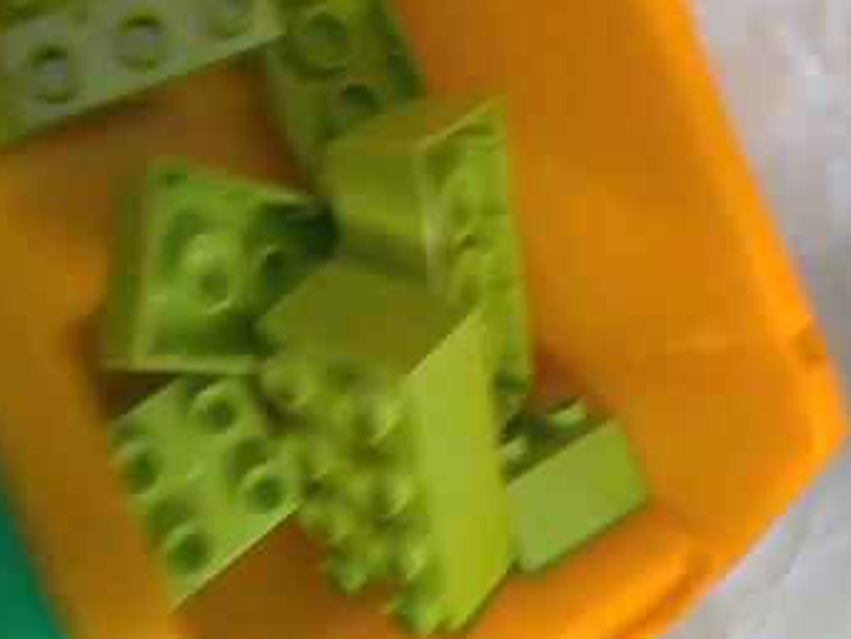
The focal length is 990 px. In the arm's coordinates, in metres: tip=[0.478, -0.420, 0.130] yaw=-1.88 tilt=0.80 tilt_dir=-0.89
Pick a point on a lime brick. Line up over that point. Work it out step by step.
Lime brick: at (373, 375)
Where the gripper would land: (175, 485)
Error right in the picture: about 0.021 m
Error up in the picture: about 0.018 m
Picture right, in the arm's axes = (cos(yaw), sin(yaw)) = (cos(-1.88), sin(-1.88)) = (-0.304, -0.953)
Picture up, in the arm's axes = (-sin(yaw), cos(yaw)) = (0.953, -0.304)
Move = error right * picture right + error up * picture up = 0.021 * (-0.304, -0.953) + 0.018 * (0.953, -0.304) = (0.011, -0.025) m
New position = tip + move = (0.478, -0.420) + (0.011, -0.025) = (0.489, -0.445) m
Distance to move = sqrt(0.011^2 + (-0.025)^2) = 0.027 m
Already lined up (within 0.02 m)? 0.027 >= 0.02, so no
